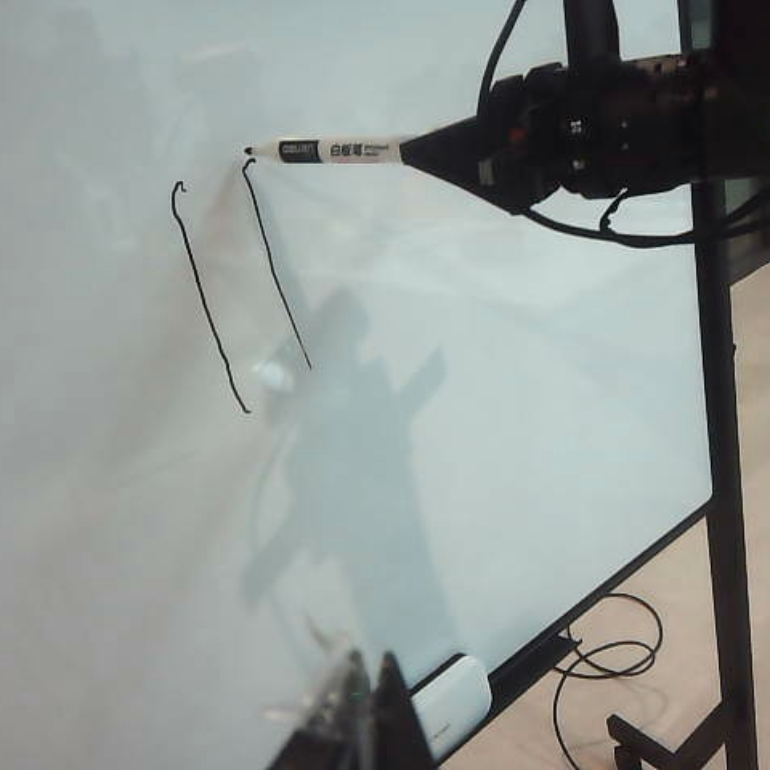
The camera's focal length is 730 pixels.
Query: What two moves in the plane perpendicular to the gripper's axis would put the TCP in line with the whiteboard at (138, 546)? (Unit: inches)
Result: Left: 7 inches, then down: 9 inches.
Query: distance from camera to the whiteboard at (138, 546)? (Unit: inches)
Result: Approximately 18 inches.
